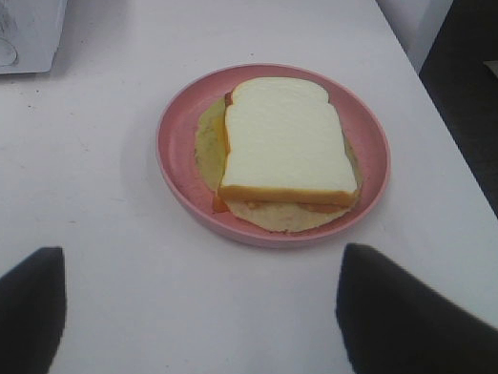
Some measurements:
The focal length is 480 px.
Relative to the camera, the sandwich located at 284,140 sits at a depth of 16 inches.
Measured at the fingertips, my distance to the pink plate located at 178,151 is 13 inches.
The sandwich located at 284,140 is positioned to the gripper's right.
